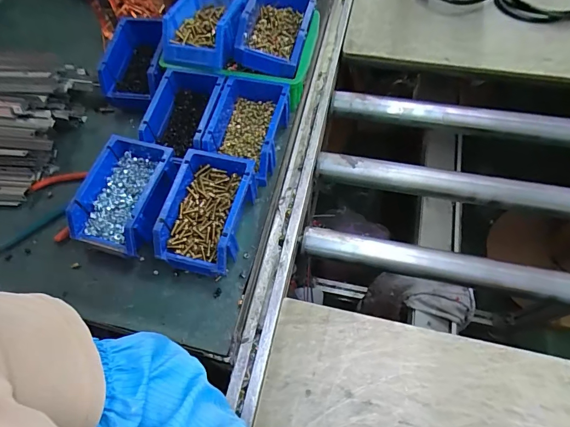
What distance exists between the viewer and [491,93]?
3.210 feet

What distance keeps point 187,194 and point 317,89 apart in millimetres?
336

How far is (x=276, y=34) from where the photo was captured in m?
0.633

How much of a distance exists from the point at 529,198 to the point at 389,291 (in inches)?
12.93

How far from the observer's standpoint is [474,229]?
4.593 ft

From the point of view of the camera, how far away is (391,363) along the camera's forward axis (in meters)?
0.458

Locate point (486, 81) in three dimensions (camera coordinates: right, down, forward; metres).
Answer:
(0.494, -0.322, 0.936)

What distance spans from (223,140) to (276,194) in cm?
12.2

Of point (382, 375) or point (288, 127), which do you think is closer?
point (382, 375)

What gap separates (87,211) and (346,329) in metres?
0.394

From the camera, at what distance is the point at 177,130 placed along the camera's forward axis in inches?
23.71

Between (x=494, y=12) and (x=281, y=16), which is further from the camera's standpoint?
(x=494, y=12)

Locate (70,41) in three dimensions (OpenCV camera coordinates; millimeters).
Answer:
(-532, -422, 897)

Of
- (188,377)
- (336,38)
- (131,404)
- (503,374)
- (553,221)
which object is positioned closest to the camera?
(131,404)

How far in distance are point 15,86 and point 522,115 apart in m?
0.851

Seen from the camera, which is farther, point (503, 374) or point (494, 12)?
point (494, 12)

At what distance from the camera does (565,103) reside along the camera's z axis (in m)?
0.791

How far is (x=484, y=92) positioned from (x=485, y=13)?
0.810ft

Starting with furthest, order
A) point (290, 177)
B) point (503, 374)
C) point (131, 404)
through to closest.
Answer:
point (290, 177) > point (503, 374) > point (131, 404)

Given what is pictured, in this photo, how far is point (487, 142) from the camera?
1.164m

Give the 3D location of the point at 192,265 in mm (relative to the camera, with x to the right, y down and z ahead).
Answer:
(-124, 70, 473)

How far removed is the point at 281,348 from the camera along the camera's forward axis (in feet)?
1.541

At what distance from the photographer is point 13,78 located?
1.957 feet
